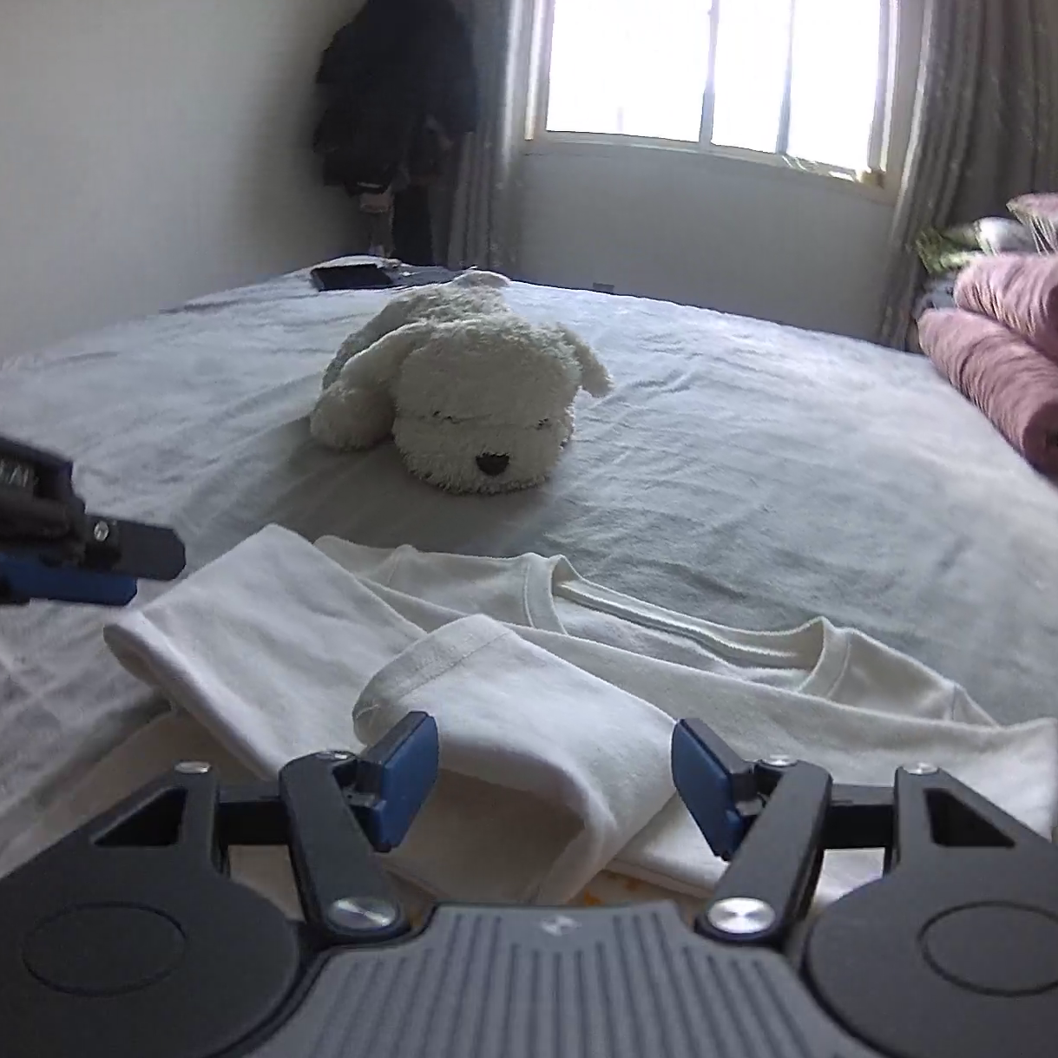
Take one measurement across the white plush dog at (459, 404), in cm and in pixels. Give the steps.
Actual span ≈ 12.2 cm
Edges: (432, 482), (493, 312)
Span in the image = sqrt((493 - 432)^2 + (482 - 312)^2) = 181 px
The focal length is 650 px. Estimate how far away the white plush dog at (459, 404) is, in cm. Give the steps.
Depth = focal length * actual span / span in the image = 650 * 12.2 / 181 = 43.8 cm
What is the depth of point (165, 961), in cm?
4.3
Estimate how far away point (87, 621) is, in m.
0.267
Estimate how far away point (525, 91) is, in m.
2.037
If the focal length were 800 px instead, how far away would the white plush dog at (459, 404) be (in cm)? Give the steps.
Depth = focal length * actual span / span in the image = 800 * 12.2 / 181 = 53.9 cm
